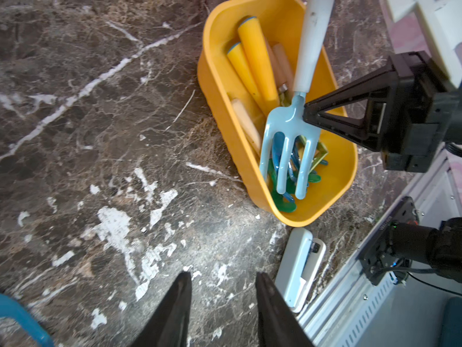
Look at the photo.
end effector to the yellow storage box at pixel <212, 78> axial: 15.3 cm
gripper move toward the light blue hand rake at pixel <287, 126>: 7.9 cm right / 2.9 cm up / 17.3 cm forward
lateral correction for the yellow storage box at pixel <212, 78>: left
fingertips → the pale stapler at pixel <297, 270>: 21.9 cm
the yellow storage box at pixel <212, 78> above/below tool axis (wrist cam): 7.9 cm up
